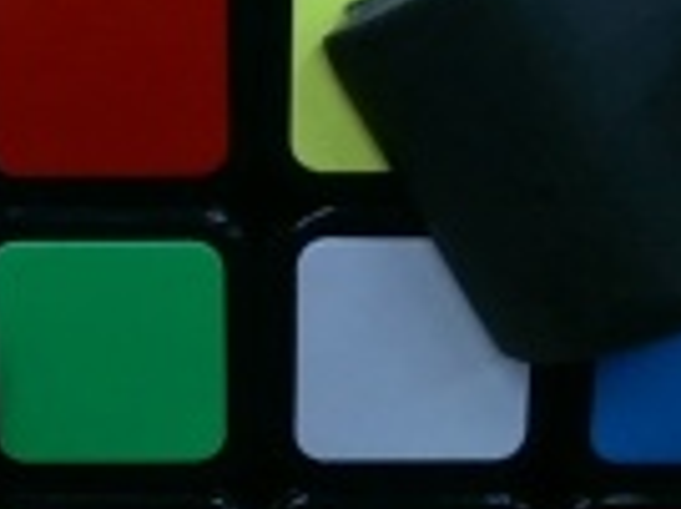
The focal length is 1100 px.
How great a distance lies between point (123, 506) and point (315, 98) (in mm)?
33

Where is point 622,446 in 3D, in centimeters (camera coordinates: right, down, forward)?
(1.9, 1.3, 7.9)

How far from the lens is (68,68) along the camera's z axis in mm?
70

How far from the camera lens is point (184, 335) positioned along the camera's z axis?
7.6cm

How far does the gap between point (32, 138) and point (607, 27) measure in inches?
1.48

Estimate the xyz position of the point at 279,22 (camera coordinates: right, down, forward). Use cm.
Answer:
(-0.4, -1.5, 7.0)

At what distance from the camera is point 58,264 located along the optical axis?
7.4 centimetres

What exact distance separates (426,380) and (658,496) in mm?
19

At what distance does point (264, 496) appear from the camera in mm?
80

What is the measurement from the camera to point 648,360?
3.04 inches

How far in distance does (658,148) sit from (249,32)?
1.03 inches

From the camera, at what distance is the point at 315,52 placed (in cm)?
7.0

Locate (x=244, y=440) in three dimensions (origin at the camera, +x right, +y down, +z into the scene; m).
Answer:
(-0.007, 0.013, 0.078)

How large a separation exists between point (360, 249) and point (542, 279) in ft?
0.041

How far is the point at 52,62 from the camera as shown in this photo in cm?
7.0

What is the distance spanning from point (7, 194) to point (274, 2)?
0.074 feet

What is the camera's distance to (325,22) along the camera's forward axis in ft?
0.229

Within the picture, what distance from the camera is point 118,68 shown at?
0.071m
